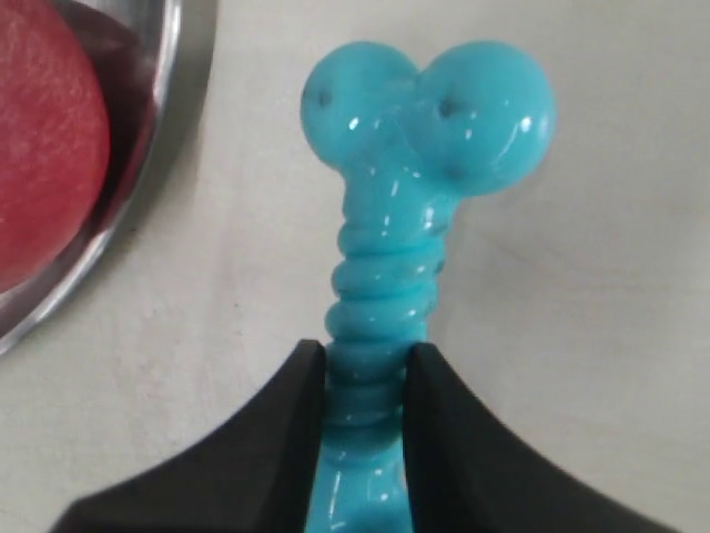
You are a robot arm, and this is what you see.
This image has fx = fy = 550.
the depth at the bone at (419, 166)? In meters, please.
=> about 0.114m
Is the red ball at (46, 154) out past 0.2m from the camera?
=> no
I want to know how far the spot at pixel (172, 90) is from the camera. In meters, please.
=> about 0.148m
The spot at pixel (123, 348) is how far from the camera? In meters, please.
=> about 0.162m
how far away is the spot at pixel (561, 452) from the camera in this shot
In meters, please.
=> about 0.159m
depth of the spot at pixel (128, 238)
In meters, please.
=> about 0.156m
Give me the range from the camera to the spot at pixel (474, 273). In meters, please.
=> about 0.152m
